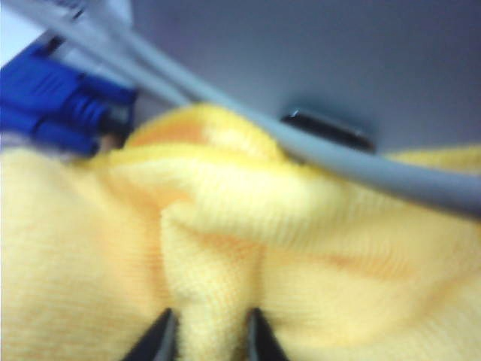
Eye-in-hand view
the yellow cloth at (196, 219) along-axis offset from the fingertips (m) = 0.006
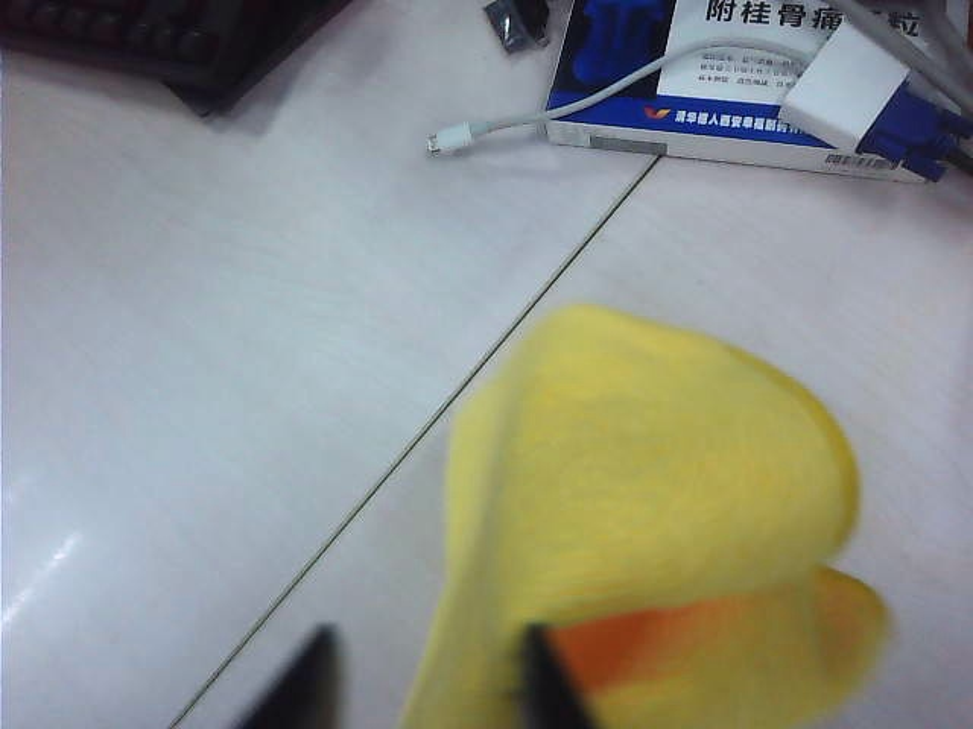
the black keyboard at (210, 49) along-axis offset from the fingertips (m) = 0.364
